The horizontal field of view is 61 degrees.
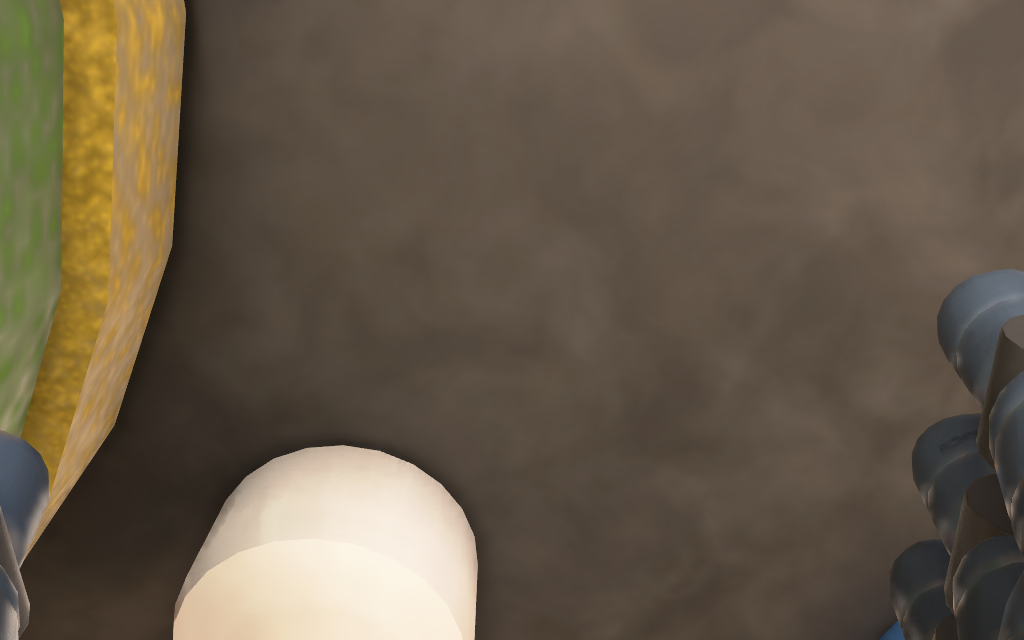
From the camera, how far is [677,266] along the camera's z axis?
303mm

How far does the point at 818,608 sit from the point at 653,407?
0.12 meters

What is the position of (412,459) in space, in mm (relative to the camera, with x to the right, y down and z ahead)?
(-38, 53, 331)

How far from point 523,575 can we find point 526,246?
14.0cm

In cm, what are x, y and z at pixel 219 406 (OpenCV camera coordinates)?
(-10.8, 3.2, 32.2)

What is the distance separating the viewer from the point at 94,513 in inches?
13.38

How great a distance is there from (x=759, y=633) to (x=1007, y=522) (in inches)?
11.20

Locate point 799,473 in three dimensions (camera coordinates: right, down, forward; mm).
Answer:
(111, 59, 335)

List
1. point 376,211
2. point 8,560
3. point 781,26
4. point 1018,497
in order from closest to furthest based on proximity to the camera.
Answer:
point 1018,497
point 8,560
point 781,26
point 376,211

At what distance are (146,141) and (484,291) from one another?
11.8 cm

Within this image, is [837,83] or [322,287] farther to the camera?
[322,287]

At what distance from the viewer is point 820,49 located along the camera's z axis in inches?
10.84

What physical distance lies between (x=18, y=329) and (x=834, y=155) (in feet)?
0.81

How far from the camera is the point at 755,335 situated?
0.31 meters

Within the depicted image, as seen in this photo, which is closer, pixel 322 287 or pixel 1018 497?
pixel 1018 497

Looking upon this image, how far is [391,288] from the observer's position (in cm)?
30.5

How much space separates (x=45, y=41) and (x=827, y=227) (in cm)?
24.0

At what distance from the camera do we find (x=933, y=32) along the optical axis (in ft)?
0.90

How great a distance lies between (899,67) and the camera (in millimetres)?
278

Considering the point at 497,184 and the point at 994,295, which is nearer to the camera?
the point at 994,295

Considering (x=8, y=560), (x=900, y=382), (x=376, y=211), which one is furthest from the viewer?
(x=900, y=382)

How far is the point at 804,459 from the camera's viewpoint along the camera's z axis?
0.33 meters

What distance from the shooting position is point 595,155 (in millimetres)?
288
